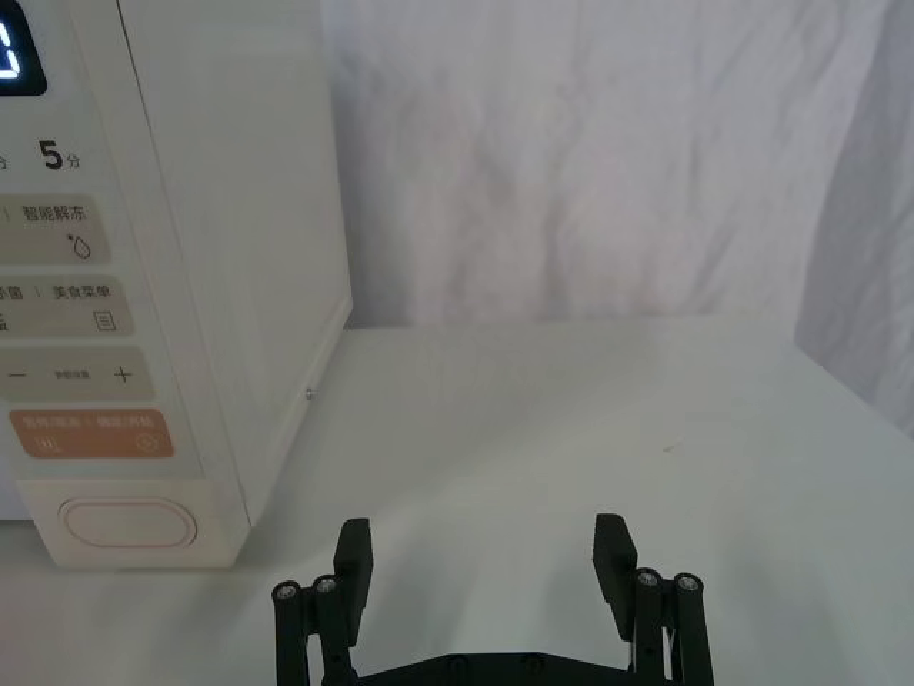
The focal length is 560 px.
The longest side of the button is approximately 2.2 in.
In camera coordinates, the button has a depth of 9.5 in.
